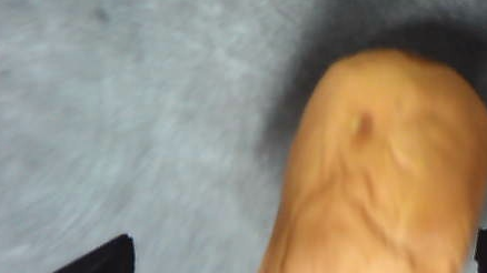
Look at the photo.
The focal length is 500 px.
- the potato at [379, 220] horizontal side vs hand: Right.
